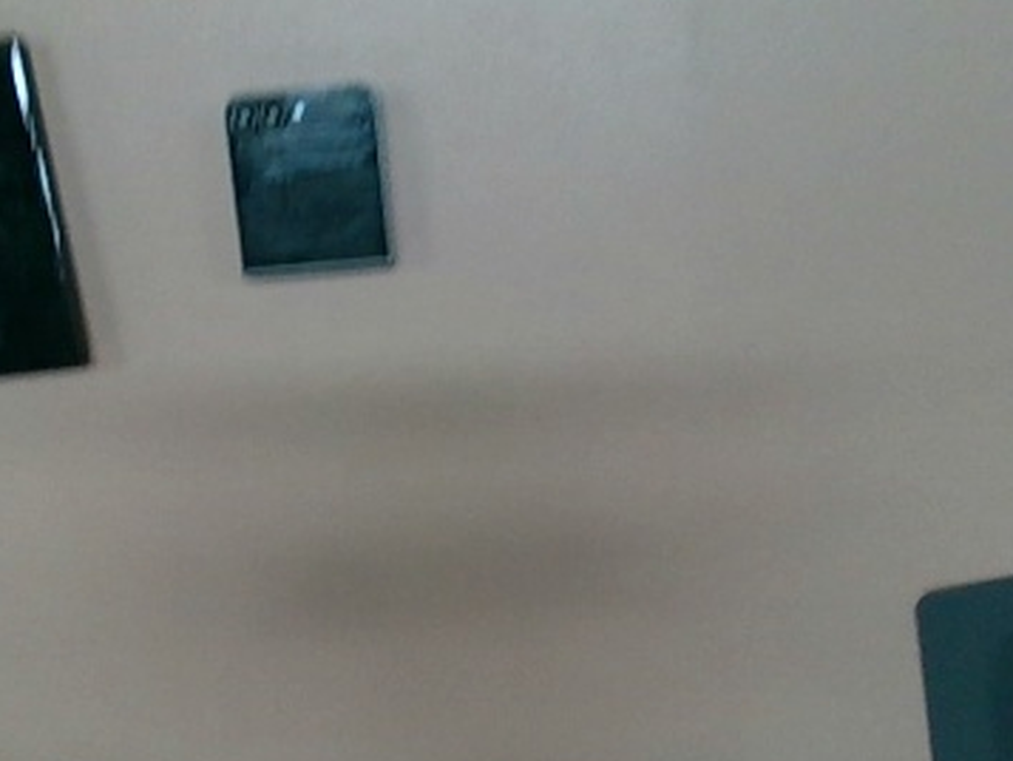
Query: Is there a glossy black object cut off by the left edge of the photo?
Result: Yes, a glossy black object is partly in view at the left edge.
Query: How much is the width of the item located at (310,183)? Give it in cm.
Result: 6.9 centimetres
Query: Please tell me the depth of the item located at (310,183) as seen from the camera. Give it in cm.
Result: 50.9 centimetres
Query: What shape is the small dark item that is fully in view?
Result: Roughly rectangular and flat.
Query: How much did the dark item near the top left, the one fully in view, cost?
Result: Can't tell from the photo.
